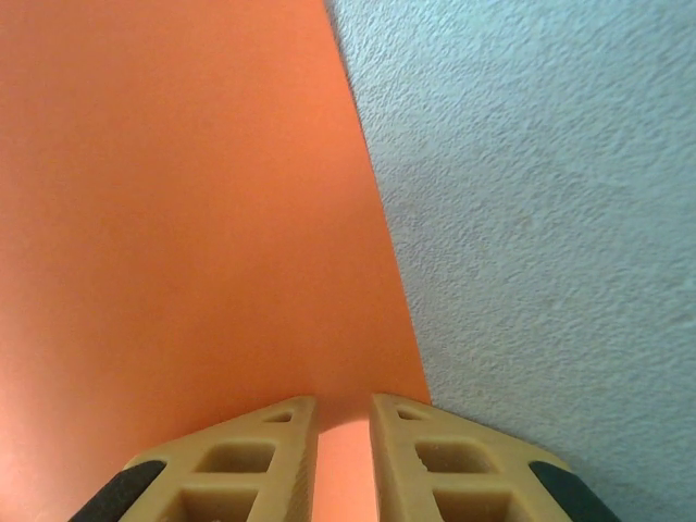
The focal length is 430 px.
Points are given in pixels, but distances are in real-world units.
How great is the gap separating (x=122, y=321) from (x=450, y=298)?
0.240 ft

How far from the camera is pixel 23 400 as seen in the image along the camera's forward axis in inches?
4.02

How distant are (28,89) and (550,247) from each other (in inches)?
4.05

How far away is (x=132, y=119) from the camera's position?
8.5 cm

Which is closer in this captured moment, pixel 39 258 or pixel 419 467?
pixel 419 467

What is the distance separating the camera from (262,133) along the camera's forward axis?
0.251ft

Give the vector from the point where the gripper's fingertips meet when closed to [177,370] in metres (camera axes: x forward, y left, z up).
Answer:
(0.002, 0.038, 0.009)

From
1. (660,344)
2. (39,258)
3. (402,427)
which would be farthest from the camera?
(39,258)

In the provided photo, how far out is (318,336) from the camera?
8.6 centimetres

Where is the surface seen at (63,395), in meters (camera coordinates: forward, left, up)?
(0.101, 0.067, -0.033)

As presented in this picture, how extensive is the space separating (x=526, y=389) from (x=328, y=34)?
64 mm

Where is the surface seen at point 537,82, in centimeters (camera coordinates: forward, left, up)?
(5.1, -2.3, 2.1)

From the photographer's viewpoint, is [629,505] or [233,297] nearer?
[629,505]

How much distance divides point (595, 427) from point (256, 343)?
2.46 inches

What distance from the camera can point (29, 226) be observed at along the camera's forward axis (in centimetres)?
9.5

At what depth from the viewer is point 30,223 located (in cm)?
9.5

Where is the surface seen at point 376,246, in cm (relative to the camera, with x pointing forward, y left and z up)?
(7.6, -0.6, 0.2)

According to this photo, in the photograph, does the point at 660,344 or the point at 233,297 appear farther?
the point at 233,297

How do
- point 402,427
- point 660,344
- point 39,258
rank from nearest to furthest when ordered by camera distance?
point 660,344
point 402,427
point 39,258

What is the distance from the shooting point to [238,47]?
0.073 meters

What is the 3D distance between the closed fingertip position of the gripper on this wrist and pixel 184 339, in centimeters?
4.0

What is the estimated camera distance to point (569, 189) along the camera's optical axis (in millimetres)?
53

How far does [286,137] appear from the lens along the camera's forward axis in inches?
2.96

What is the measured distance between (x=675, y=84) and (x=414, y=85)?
3.0 centimetres

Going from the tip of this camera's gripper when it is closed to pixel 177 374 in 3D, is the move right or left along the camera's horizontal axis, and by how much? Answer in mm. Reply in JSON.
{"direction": "left", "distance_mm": 39}

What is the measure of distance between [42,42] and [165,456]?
0.269 ft
